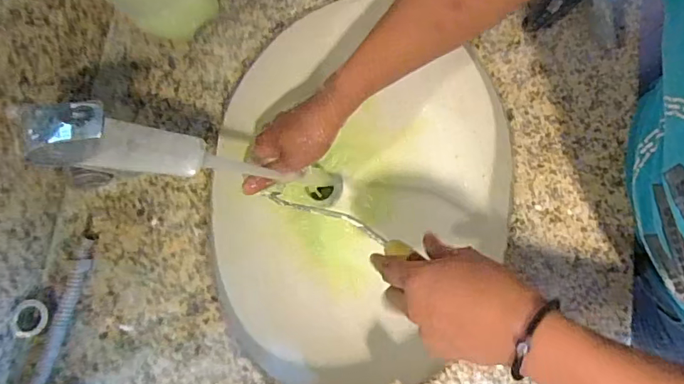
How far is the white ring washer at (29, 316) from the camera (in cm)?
44.4
